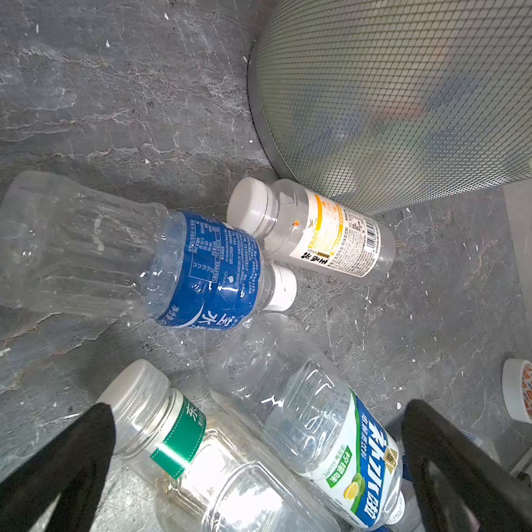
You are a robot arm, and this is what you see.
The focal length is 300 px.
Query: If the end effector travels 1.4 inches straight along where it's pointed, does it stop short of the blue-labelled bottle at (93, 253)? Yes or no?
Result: yes
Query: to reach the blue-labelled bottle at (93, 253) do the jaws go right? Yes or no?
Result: no
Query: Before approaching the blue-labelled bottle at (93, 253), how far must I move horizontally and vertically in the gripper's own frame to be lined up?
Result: left: 2.8 inches, then up: 1.2 inches
